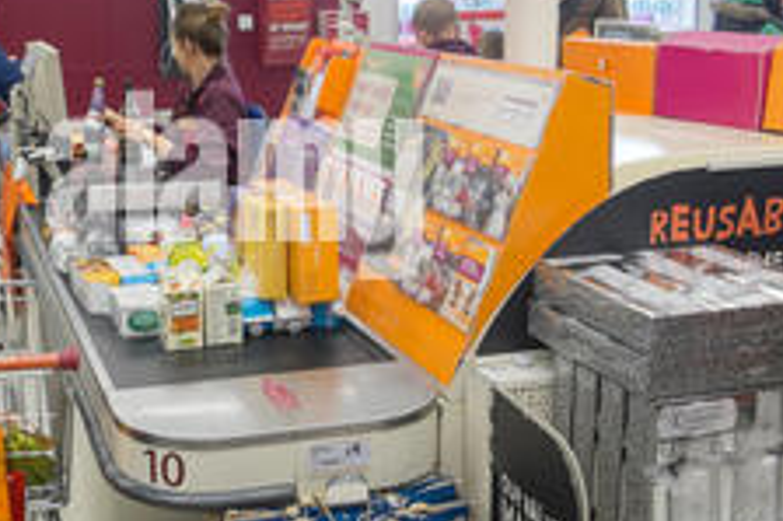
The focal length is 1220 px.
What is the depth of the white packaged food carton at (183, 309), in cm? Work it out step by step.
Opposite edges: (183, 275), (183, 352)
Real span: about 16.3 cm
Span in pixels = 352 - 275 = 77 px
Depth = focal length * real span / span in pixels = 1220 * 16.3 / 77 = 258.3 cm
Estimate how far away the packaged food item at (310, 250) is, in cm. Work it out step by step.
Opposite edges: (311, 193), (311, 307)
Real span: about 25.0 cm
Span in pixels = 307 - 193 = 114 px
Depth = focal length * real span / span in pixels = 1220 * 25.0 / 114 = 267.5 cm
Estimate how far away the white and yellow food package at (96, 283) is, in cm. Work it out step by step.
Opposite edges: (95, 259), (95, 315)
Real span: about 13.4 cm
Span in pixels = 315 - 259 = 56 px
Depth = focal length * real span / span in pixels = 1220 * 13.4 / 56 = 291.9 cm
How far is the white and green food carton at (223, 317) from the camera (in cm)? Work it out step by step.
Opposite edges: (220, 279), (225, 346)
Real span: about 14.4 cm
Span in pixels = sqrt((225 - 220)^2 + (346 - 279)^2) = 67 px
Depth = focal length * real span / span in pixels = 1220 * 14.4 / 67 = 262.2 cm
